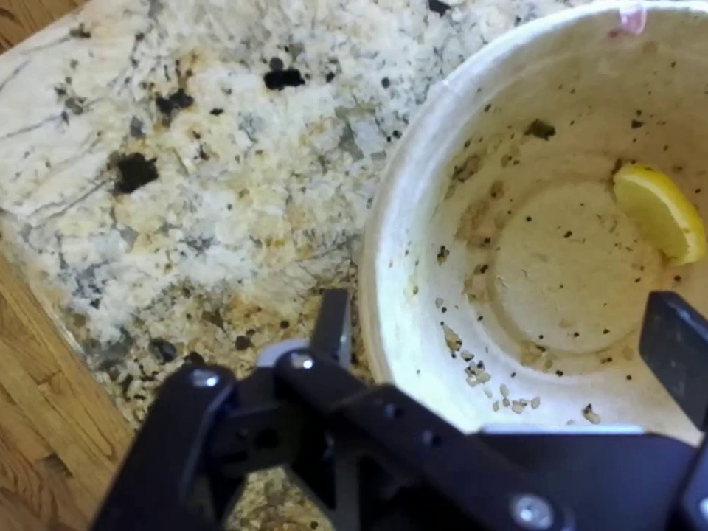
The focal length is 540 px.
### What's the length of the vector from the spot at pixel (607, 419) to the lemon wedge at (661, 213)? Roughly is fine.
About 98 mm

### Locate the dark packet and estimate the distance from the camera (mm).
Not in frame

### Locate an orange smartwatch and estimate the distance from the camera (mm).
Orange smartwatch not found

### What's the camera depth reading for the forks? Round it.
Forks not visible

